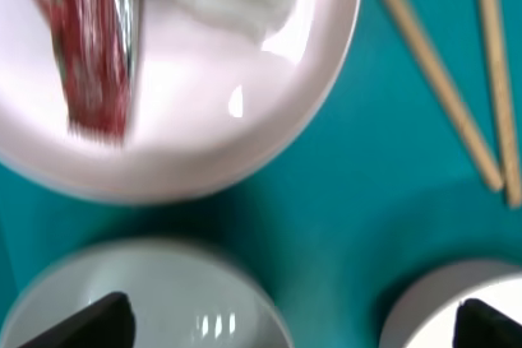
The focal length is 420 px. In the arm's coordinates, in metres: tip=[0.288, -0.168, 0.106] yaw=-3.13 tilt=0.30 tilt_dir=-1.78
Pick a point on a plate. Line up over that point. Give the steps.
Plate: pixel (231, 96)
Spot straight below the gripper: (278, 201)
Gap right in the picture ≈ -0.021 m
Gap up in the picture ≈ 0.050 m
Picture right, in the arm's axes = (cos(yaw), sin(yaw)) = (cos(-3.13), sin(-3.13)) = (-1.000, -0.012)
Picture up, in the arm's axes = (-sin(yaw), cos(yaw)) = (0.012, -1.000)
Move = gap right × picture right + gap up × picture up = -0.021 × (-1.000, -0.012) + 0.050 × (0.012, -1.000) = (0.022, -0.050) m
Target = tip + move = (0.288, -0.168) + (0.022, -0.050) = (0.310, -0.218) m
Length of the move = √(0.022² + (-0.050)²) = 0.055 m
Lined up before moving (within 0.02 m)? 0.055 ≥ 0.02, so no
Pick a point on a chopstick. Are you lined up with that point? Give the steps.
Chopstick: pixel (417, 40)
Spot straight below the gripper: (278, 201)
Gap right in the picture ≈ 0.064 m
Gap up in the picture ≈ 0.077 m
Picture right, in the arm's axes = (cos(yaw), sin(yaw)) = (cos(-3.13), sin(-3.13)) = (-1.000, -0.012)
Picture up, in the arm's axes = (-sin(yaw), cos(yaw)) = (0.012, -1.000)
Move = gap right × picture right + gap up × picture up = 0.064 × (-1.000, -0.012) + 0.077 × (0.012, -1.000) = (-0.063, -0.078) m
Target = tip + move = (0.288, -0.168) + (-0.063, -0.078) = (0.225, -0.246) m
Length of the move = √((-0.063)² + (-0.078)²) = 0.100 m
Lined up (within 0.02 m)? 0.100 ≥ 0.02, so no
